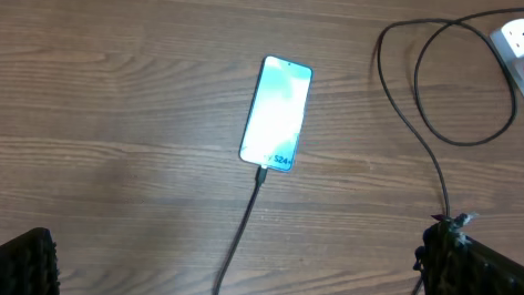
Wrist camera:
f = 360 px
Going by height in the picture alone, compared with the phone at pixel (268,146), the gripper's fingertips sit lower.
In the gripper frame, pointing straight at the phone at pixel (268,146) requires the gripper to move down.
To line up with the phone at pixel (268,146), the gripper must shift right.
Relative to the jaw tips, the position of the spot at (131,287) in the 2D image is lower.
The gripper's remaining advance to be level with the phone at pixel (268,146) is 36.6 cm.
